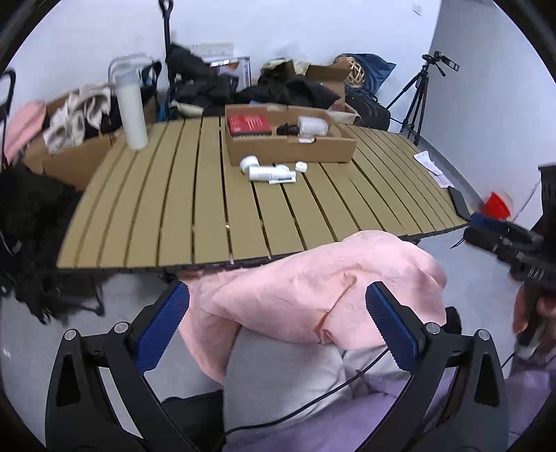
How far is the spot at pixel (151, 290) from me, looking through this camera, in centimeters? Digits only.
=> 70.3
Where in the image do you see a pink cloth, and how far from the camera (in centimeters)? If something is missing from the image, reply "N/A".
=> (323, 288), 22.9cm
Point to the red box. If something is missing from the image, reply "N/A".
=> (247, 123)
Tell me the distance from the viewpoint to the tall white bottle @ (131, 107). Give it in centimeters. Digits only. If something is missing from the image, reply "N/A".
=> 37.9
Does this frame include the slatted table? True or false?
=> true
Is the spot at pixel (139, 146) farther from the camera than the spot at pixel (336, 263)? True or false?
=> true
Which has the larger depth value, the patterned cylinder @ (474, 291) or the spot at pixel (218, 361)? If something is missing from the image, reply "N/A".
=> N/A
